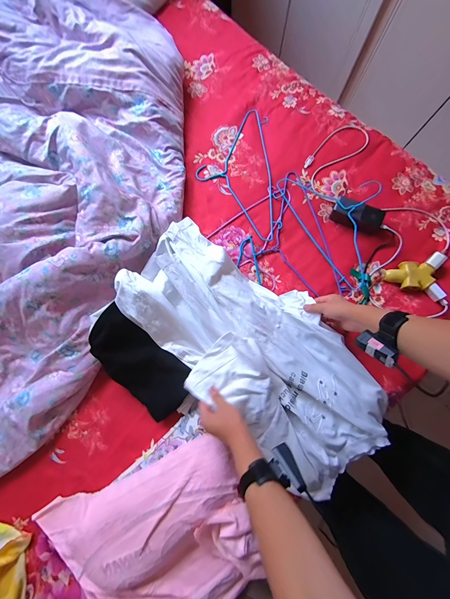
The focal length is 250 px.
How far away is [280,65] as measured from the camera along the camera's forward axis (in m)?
0.786

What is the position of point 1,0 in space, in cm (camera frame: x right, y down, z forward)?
(-60.6, -81.1, 68.5)

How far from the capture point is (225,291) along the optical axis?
0.620 meters

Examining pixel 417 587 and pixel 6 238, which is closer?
pixel 417 587

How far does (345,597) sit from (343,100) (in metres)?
1.778

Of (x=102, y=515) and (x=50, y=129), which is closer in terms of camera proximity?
(x=102, y=515)

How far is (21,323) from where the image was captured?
0.589 m

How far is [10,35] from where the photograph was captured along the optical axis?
2.241 ft

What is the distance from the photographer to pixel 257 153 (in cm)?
76.3

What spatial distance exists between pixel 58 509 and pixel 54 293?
0.494 metres

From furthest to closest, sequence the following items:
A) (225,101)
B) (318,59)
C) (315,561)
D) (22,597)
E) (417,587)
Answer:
(318,59) > (225,101) > (22,597) > (417,587) > (315,561)

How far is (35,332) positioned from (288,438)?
0.640 m

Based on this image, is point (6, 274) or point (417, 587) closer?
point (417, 587)

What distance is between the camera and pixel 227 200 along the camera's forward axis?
0.740m

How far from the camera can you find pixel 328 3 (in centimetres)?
97.2

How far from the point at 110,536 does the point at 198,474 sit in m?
0.224

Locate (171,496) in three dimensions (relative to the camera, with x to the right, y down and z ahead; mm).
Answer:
(-110, 407, 523)

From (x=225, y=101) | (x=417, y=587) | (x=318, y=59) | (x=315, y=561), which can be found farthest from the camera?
(x=318, y=59)

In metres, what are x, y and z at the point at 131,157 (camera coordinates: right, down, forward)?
(-0.266, -0.405, 0.722)

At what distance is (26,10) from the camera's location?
70.6 centimetres

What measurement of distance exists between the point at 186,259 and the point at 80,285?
0.257m

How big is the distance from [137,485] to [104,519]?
0.321 ft

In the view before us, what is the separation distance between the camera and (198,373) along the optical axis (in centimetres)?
57.1
